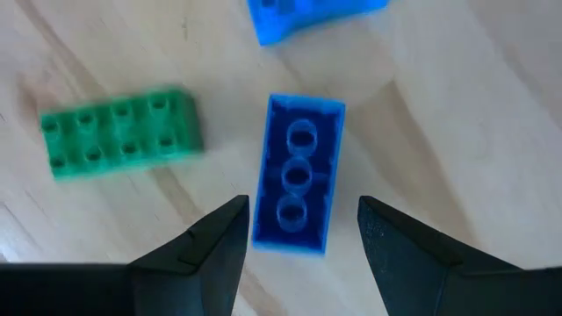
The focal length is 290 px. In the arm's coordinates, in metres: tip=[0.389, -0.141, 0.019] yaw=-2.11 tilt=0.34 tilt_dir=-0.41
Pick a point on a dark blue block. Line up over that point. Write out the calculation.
Dark blue block: pixel (298, 186)
Going straight down, the gripper lands at: (308, 206)
Error right in the picture ≈ -0.004 m
Error up in the picture ≈ 0.009 m
Picture right, in the arm's axes = (cos(yaw), sin(yaw)) = (cos(-2.11), sin(-2.11)) = (-0.513, -0.858)
Picture up, in the arm's axes = (-sin(yaw), cos(yaw)) = (0.858, -0.513)
Move = error right * picture right + error up * picture up = -0.004 * (-0.513, -0.858) + 0.009 * (0.858, -0.513) = (0.010, -0.001) m
Target = tip + move = (0.389, -0.141) + (0.010, -0.001) = (0.399, -0.142) m
Distance to move = sqrt(0.010^2 + (-0.001)^2) = 0.010 m
Lined up before moving (within 0.02 m)? 0.010 < 0.02, so yes
